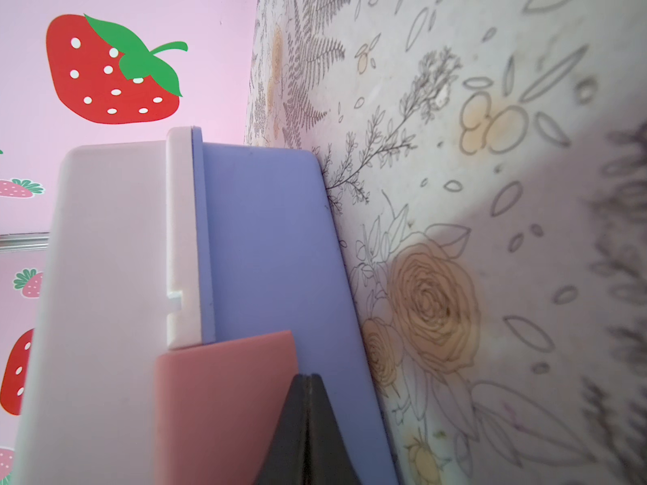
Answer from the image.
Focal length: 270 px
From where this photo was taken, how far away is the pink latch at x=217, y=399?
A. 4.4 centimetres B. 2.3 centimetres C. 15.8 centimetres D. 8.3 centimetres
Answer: D. 8.3 centimetres
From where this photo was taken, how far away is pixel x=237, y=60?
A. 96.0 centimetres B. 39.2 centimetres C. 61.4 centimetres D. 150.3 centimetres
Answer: B. 39.2 centimetres
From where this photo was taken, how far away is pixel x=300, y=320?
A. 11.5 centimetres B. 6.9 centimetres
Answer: A. 11.5 centimetres
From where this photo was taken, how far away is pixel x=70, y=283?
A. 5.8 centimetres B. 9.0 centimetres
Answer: B. 9.0 centimetres
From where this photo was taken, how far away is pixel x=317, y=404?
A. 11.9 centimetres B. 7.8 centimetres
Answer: B. 7.8 centimetres
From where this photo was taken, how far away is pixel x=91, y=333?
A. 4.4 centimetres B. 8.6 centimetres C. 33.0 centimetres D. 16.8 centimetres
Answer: B. 8.6 centimetres
